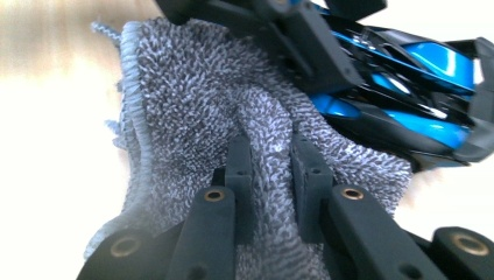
<question>Taking depth into account, what's the distance between the grey cloth seen at (192, 105) and point (24, 238)?
[1] 5cm [2] 10cm</question>
<answer>2</answer>
<question>What's the depth to the grey cloth seen at (192, 105)?
[1] 5cm [2] 9cm</question>
<answer>2</answer>
<question>How far does the camera sit from point (396, 112)?
[1] 5cm [2] 3cm [3] 10cm</question>
<answer>3</answer>
<question>Say whether point (386, 137) sits closer to the lens than point (351, 199) does.
[1] Yes [2] No</question>
<answer>2</answer>
<question>Find the real distance, not the image one, between point (396, 112) and point (351, 199).
[1] 11cm [2] 6cm</question>
<answer>2</answer>
<question>How big is the depth gap between point (345, 171) and point (155, 266)?
[1] 2cm [2] 3cm</question>
<answer>2</answer>
